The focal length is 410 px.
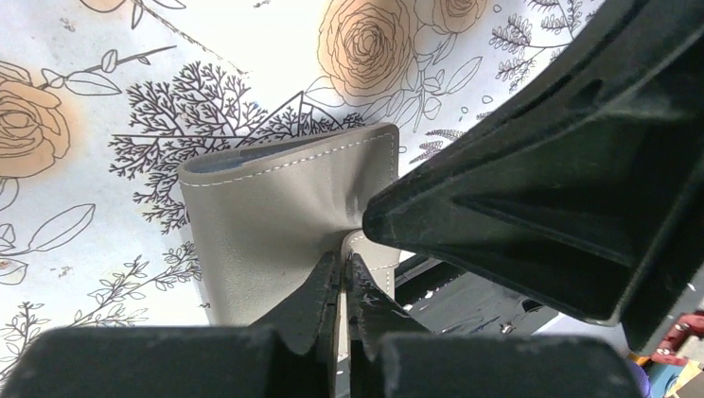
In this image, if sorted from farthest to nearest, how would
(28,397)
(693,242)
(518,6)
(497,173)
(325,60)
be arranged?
(518,6) > (325,60) > (497,173) > (693,242) > (28,397)

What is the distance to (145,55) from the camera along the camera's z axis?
10.6 cm

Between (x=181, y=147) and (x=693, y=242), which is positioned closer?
(x=693, y=242)

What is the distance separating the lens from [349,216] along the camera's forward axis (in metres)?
0.149

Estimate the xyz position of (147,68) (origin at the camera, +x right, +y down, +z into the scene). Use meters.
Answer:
(-0.055, -0.035, 0.108)

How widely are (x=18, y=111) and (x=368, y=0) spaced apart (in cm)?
10.2

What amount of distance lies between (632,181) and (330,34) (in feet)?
0.313

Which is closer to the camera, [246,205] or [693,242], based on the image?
[693,242]

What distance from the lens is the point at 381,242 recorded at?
140mm

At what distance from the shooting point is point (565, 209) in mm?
113

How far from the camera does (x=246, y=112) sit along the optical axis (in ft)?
0.418

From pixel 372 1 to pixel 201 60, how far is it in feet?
0.190

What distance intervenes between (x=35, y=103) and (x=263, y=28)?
2.43 inches

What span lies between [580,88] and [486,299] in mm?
198

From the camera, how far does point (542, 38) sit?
0.596 ft

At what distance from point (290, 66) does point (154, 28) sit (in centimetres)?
3.9

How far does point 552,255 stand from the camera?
12.2 cm

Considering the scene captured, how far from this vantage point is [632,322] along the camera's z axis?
106 millimetres

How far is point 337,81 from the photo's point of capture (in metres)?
0.139

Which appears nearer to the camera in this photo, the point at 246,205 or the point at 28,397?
the point at 28,397

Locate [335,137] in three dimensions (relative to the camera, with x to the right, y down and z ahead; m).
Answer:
(-0.006, -0.020, 0.135)

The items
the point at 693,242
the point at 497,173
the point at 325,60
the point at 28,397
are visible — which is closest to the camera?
the point at 28,397

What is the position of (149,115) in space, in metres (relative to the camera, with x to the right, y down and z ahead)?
(-0.057, -0.023, 0.113)
